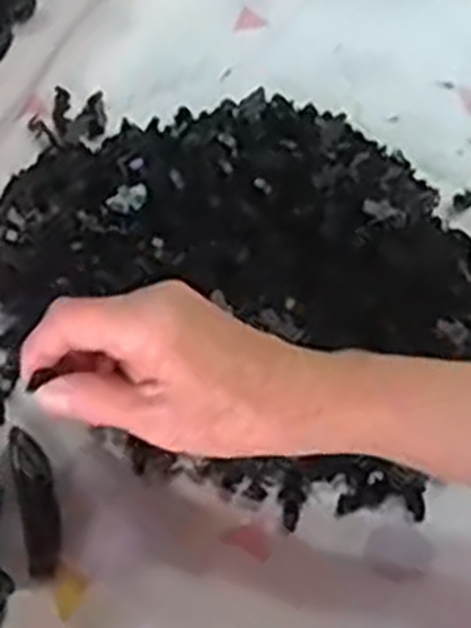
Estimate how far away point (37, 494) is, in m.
0.51
